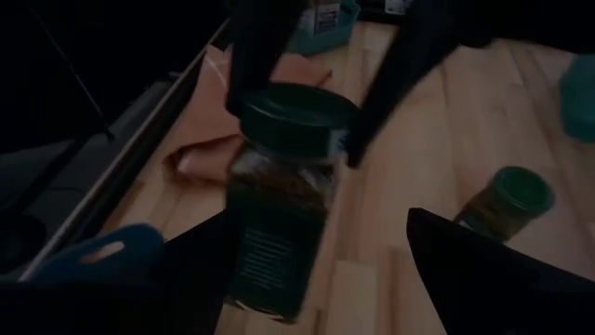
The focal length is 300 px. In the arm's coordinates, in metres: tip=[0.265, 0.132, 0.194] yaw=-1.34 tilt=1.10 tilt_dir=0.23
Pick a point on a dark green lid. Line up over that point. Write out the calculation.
Dark green lid: pixel (296, 119)
Where the gripper would land: (327, 222)
Offset right in the image ≈ -0.011 m
Offset up in the image ≈ 0.018 m
Image right, in the arm's axes = (cos(yaw), sin(yaw)) = (cos(-1.34), sin(-1.34)) = (0.229, -0.973)
Image up, in the arm's axes = (-sin(yaw), cos(yaw)) = (0.973, 0.229)
Move = offset right × image right + offset up × image up = -0.011 × (0.229, -0.973) + 0.018 × (0.973, 0.229) = (0.015, 0.015) m
Target = tip + move = (0.265, 0.132) + (0.015, 0.015) = (0.280, 0.147) m
Distance to move = √(0.015² + 0.015²) = 0.021 m
Lined up already (within 0.02 m)? 0.021 ≥ 0.02, so no
